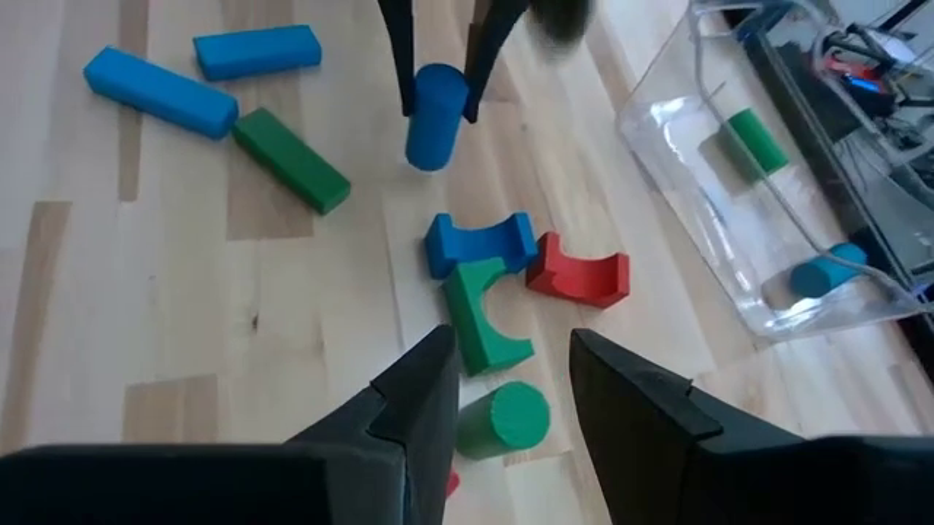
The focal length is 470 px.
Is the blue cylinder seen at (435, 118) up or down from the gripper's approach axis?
up
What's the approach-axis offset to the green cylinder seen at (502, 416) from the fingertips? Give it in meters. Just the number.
0.075
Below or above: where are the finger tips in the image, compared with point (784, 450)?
above
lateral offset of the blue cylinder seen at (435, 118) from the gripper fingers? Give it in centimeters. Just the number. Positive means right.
-3.6
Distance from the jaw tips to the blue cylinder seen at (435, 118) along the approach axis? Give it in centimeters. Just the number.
18.2
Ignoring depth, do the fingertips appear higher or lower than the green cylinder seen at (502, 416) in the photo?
higher
